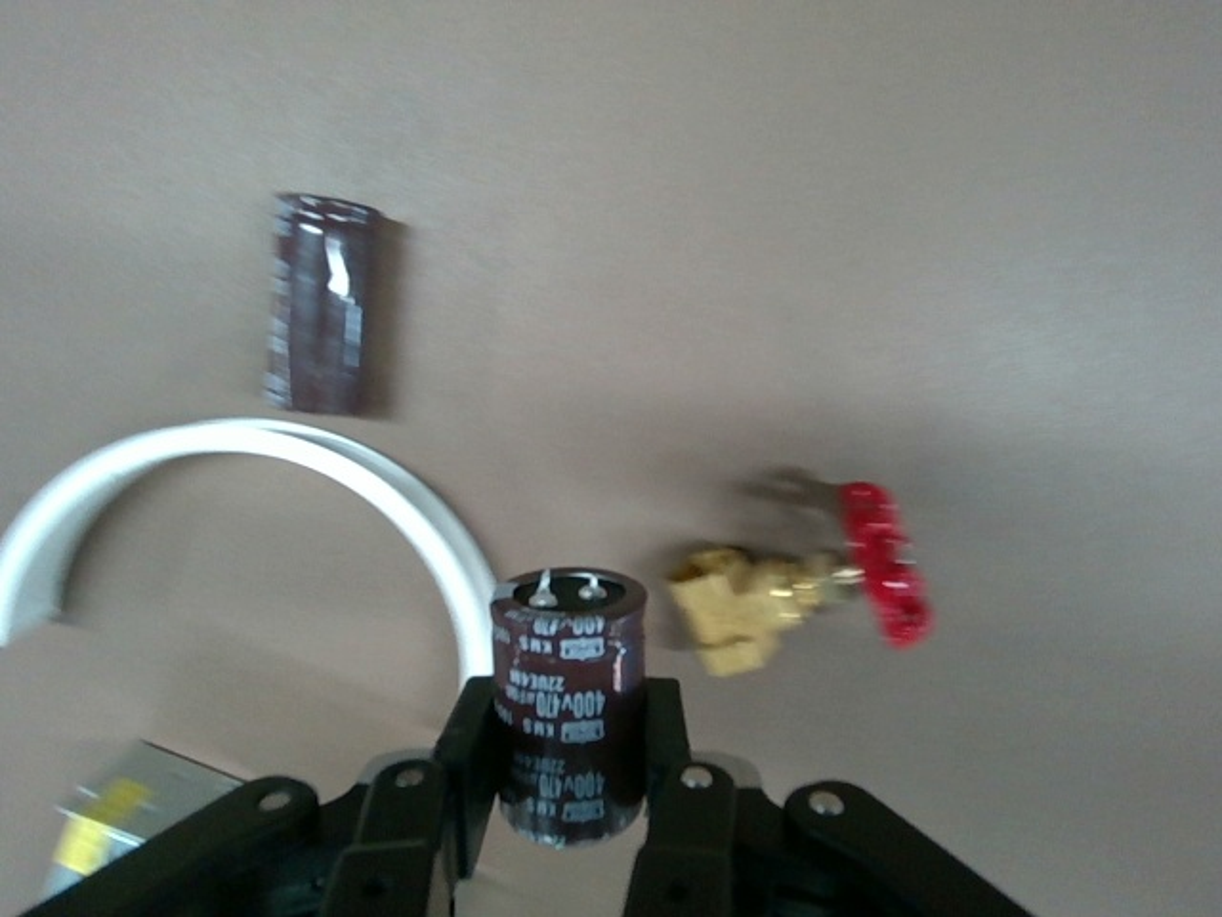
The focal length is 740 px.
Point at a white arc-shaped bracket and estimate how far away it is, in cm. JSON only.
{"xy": [44, 535], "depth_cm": 22.7}
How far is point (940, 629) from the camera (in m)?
0.26
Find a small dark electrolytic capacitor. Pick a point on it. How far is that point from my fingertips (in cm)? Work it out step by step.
Where the fingertips would meet: pixel (570, 746), depth ≈ 16.4 cm
Small dark electrolytic capacitor: pixel (566, 625), depth ≈ 12.7 cm
Ahead = object depth − fingertip depth = 12.7 − 16.4 = -3.7 cm
Right of the fingertips ≈ 0.2 cm
Down from the fingertips ≈ -3.5 cm
Total distance = √(ahead² + right² + down²) = √((-3.7)² + 0.2² + (-3.5)²) = 5.1 cm
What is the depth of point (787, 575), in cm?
23.2
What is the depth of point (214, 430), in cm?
21.9
